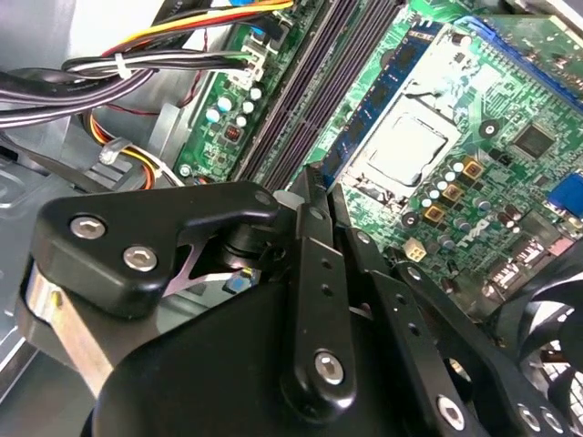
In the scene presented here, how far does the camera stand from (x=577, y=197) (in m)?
0.23

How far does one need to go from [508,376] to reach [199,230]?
8.5 centimetres

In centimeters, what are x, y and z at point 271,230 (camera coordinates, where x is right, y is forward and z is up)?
(-0.6, 11.0, -0.4)

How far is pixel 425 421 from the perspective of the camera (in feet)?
0.20

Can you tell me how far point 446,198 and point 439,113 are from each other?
0.06m

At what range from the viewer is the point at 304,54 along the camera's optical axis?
18.7 centimetres

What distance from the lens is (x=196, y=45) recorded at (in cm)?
20.1

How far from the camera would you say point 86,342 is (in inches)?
2.56

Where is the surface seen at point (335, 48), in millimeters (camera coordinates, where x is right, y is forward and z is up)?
(24, 191, 89)

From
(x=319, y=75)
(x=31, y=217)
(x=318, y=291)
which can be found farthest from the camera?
(x=319, y=75)

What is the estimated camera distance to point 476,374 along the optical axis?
91mm

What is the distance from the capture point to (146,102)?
224 millimetres

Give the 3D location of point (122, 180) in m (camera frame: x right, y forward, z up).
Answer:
(-0.092, 0.198, 0.020)

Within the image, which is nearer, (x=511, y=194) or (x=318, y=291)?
(x=318, y=291)

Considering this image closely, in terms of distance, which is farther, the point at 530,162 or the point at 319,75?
the point at 530,162

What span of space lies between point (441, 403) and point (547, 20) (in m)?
0.14

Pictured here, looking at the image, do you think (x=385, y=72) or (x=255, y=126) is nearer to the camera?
(x=385, y=72)

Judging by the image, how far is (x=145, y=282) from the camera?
0.220 feet

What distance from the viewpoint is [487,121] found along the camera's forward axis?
0.702 ft

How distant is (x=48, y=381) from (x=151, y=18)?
207 mm

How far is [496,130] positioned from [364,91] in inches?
3.35

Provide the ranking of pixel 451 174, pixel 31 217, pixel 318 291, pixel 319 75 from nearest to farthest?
pixel 318 291
pixel 31 217
pixel 319 75
pixel 451 174

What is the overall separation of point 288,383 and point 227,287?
245 millimetres
